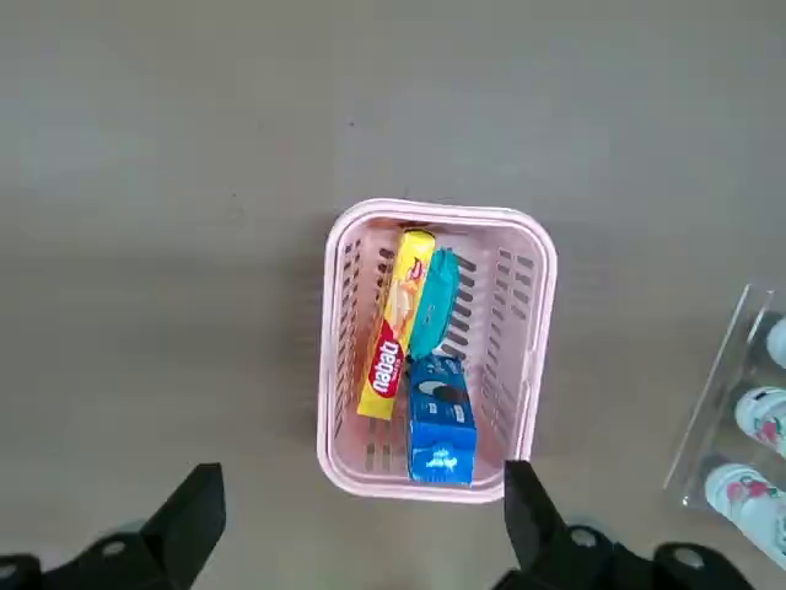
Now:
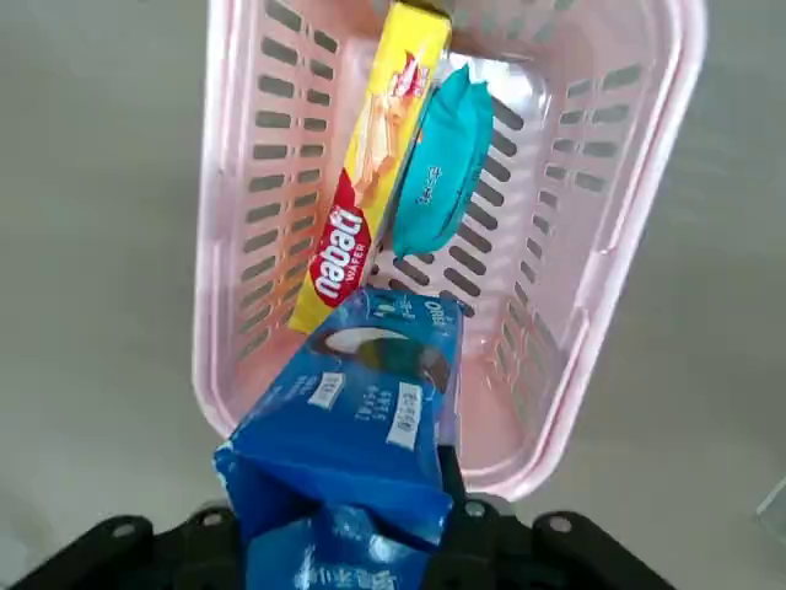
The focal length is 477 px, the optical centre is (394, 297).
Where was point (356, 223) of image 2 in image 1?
[395, 347]
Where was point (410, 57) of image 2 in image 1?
[417, 260]
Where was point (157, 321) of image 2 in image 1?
[245, 421]
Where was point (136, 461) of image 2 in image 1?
[228, 530]
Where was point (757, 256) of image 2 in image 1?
[624, 326]
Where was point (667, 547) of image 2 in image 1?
[614, 525]
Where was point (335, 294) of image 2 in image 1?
[385, 389]
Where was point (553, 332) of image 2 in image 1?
[513, 394]
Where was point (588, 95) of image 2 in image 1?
[511, 261]
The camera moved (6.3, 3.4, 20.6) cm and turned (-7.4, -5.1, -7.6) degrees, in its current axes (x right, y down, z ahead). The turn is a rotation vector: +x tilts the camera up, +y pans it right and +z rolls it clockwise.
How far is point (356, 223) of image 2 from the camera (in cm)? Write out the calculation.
Same point in image 1: (395, 347)
Lens distortion: small
With the camera's turn undone = (395, 347) rotated by (7.4, 5.1, 7.6) degrees = (435, 288)
Parallax in x = 435 - 356 = 79 px
Pixels from centre = 435 - 394 = 41 px
Depth = (focal length * move right - pixels from centre * move ahead) / parallax = (477 * 6.3 - 41 * 20.6) / 79 = (3005.1 - 844.6) / 79 = 2160.5 / 79 = 27.3 cm
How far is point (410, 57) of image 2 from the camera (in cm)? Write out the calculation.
Same point in image 1: (417, 260)
Lens distortion: small
With the camera's turn undone = (417, 260) rotated by (7.4, 5.1, 7.6) degrees = (470, 203)
Parallax in y = 203 - 57 = 146 px
Pixels from centre = 203 - 297 = -94 px
Depth = (focal length * move down - pixels from centre * move ahead) / parallax = (477 * 3.4 - (-94) * 20.6) / 146 = (1621.8 - (-1936.4)) / 146 = 3558.2 / 146 = 24.4 cm
